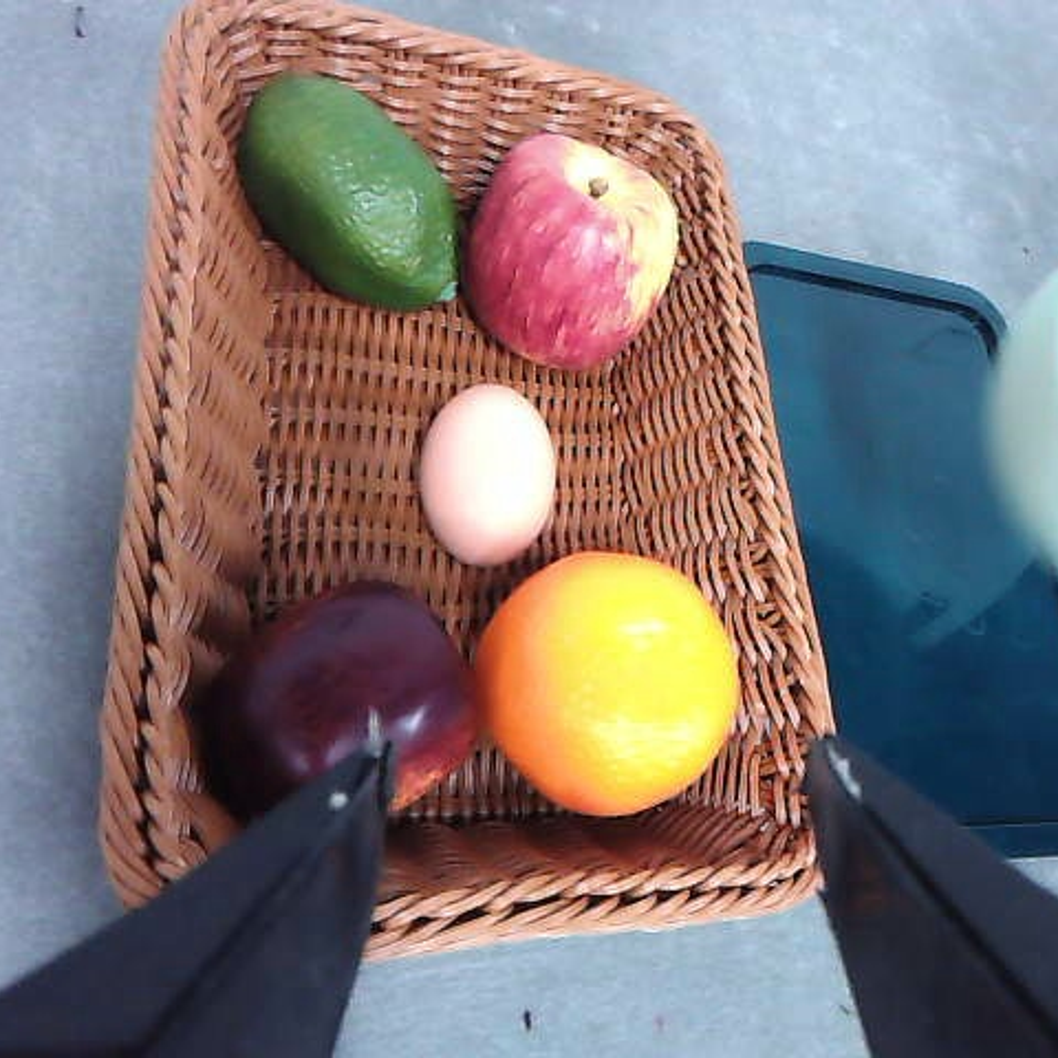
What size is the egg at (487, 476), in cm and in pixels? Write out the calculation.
True size ~ 5.9 cm
Opposite edges: (487, 384), (487, 565)
Size in the image = 565 - 384 = 181 px
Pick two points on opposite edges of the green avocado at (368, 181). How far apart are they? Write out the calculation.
True size ~ 5.6 cm
Opposite edges: (293, 257), (411, 139)
Size in the image = sqrt((411 - 293)**2 + (257 - 139)**2) = 167 px
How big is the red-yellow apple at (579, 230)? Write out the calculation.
True size ~ 7.4 cm
Opposite edges: (519, 352), (616, 157)
Size in the image = sqrt((616 - 519)**2 + (352 - 157)**2) = 218 px
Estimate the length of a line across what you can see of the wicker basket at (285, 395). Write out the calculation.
True size ~ 19.6 cm
Opposite edges: (131, 457), (789, 517)
Size in the image = sqrt((789 - 131)**2 + (517 - 457)**2) = 661 px
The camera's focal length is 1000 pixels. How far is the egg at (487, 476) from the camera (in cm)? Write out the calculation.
Distance = focal length * true size / size in the image = 1000 * 5.9 / 181 = 32.6 cm
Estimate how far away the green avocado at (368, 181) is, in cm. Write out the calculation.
Distance = focal length * true size / size in the image = 1000 * 5.6 / 167 = 33.5 cm
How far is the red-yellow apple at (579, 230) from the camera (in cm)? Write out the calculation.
Distance = focal length * true size / size in the image = 1000 * 7.4 / 218 = 33.9 cm
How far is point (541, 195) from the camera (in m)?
0.321
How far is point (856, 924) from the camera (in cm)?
10.8
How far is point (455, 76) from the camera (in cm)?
35.5
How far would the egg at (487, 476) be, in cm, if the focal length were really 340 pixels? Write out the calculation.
Distance = focal length * true size / size in the image = 340 * 5.9 / 181 = 11.1 cm
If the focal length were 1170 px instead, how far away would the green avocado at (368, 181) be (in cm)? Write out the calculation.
Distance = focal length * true size / size in the image = 1170 * 5.6 / 167 = 39.2 cm
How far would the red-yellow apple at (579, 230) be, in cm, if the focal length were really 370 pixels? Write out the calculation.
Distance = focal length * true size / size in the image = 370 * 7.4 / 218 = 12.6 cm
